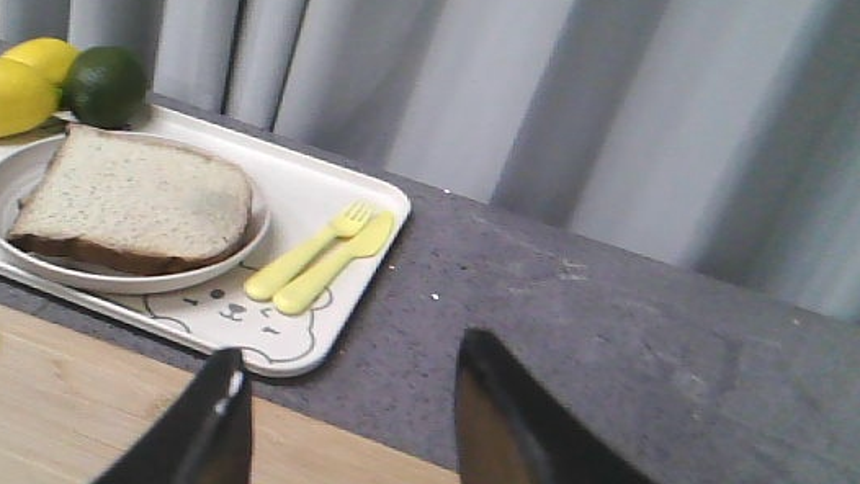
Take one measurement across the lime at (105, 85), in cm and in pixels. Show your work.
Real span ≈ 6.2 cm
Opposite edges: (69, 74), (143, 98)
Span in the image = √((143 − 69)² + (98 − 74)²) = 78 px
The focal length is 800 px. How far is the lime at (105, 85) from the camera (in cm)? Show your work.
Depth = focal length × real span / span in the image = 800 × 6.2 / 78 = 63.6 cm
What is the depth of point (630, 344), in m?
0.584
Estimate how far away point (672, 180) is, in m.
0.702
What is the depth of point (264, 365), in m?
0.466
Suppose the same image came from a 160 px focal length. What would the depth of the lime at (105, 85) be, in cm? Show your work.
Depth = focal length × real span / span in the image = 160 × 6.2 / 78 = 12.7 cm
